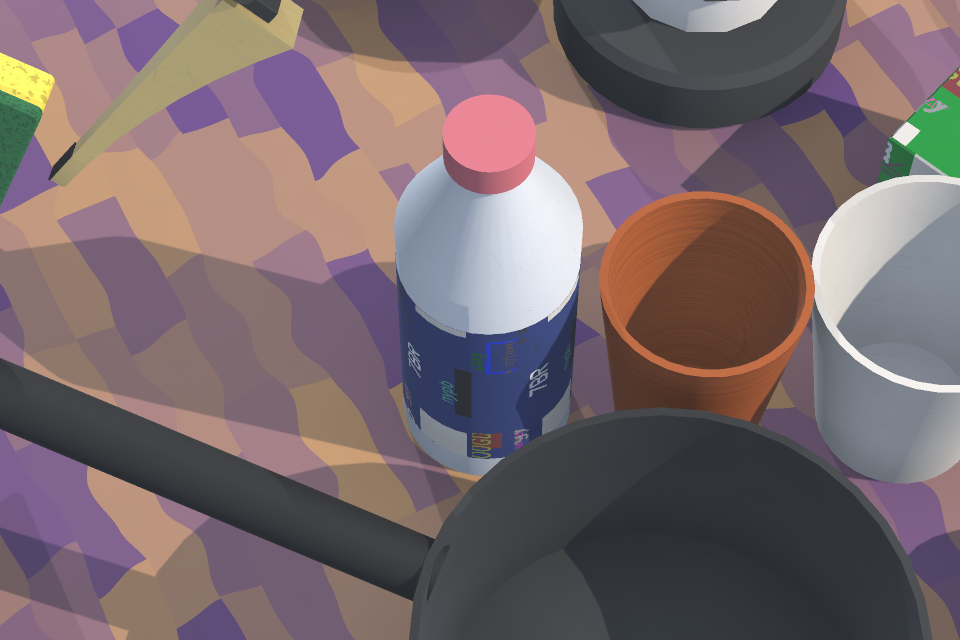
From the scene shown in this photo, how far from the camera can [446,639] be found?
2.822 ft

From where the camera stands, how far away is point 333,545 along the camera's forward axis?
0.794m

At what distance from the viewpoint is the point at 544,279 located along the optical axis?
2.637 ft

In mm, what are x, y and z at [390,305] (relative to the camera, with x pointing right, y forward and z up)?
(-35, 952, 6)

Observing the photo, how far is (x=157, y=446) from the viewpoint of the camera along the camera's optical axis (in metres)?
0.795

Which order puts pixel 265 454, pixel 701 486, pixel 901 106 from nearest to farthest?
pixel 701 486 < pixel 265 454 < pixel 901 106

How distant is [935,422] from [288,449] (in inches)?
9.64

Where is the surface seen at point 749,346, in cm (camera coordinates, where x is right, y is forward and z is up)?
(10.1, 90.4, -1.0)

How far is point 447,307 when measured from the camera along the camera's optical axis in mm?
809

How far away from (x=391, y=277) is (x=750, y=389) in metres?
0.183

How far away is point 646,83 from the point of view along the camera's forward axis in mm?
970

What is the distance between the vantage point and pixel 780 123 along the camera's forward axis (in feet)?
3.264

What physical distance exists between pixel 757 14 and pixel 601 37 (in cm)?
6.4

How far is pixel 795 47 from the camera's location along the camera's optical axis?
971mm

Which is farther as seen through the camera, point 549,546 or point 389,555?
point 549,546

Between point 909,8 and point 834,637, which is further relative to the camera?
point 909,8

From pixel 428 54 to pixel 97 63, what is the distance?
139 mm
